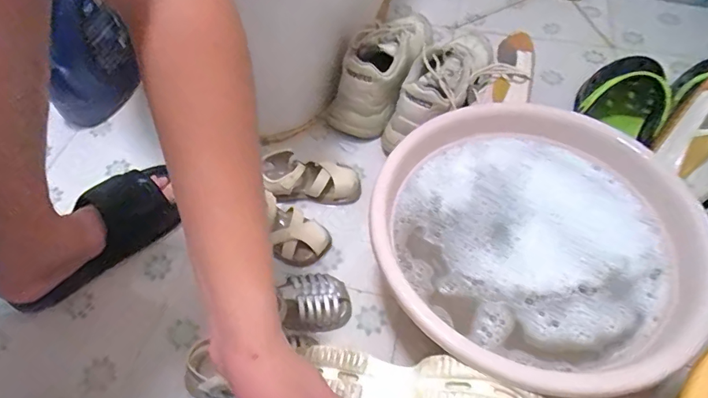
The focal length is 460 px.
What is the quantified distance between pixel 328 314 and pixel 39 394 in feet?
1.166

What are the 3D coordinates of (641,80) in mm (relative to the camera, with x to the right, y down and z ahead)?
(437, -180, 724)

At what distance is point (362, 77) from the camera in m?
0.704

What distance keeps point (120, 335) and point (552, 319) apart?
0.514m

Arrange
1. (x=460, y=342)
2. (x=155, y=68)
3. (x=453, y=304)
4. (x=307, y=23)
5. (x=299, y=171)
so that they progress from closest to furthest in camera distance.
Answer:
(x=155, y=68)
(x=460, y=342)
(x=453, y=304)
(x=299, y=171)
(x=307, y=23)

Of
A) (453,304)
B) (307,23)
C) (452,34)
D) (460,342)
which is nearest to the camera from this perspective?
(460,342)

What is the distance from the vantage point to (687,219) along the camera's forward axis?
0.538 metres

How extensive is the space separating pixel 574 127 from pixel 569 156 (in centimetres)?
3.7

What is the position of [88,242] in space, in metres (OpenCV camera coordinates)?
(-0.339, 0.056, 0.577)

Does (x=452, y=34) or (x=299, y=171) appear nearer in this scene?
(x=299, y=171)

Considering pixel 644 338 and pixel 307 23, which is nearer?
pixel 644 338

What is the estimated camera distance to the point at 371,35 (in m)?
0.745

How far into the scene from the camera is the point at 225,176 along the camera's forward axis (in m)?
0.319

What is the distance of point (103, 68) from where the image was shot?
752mm

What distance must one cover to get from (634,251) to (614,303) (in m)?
0.070

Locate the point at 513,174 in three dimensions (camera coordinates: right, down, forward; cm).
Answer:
(20.0, -3.1, 59.2)

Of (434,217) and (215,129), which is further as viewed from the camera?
(434,217)

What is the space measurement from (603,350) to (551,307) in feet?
0.200

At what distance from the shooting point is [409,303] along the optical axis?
18.10 inches

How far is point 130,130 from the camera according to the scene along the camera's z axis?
786mm

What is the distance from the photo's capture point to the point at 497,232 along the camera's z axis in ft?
1.797

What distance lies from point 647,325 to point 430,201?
259 millimetres

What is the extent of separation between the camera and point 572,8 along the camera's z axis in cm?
99.0
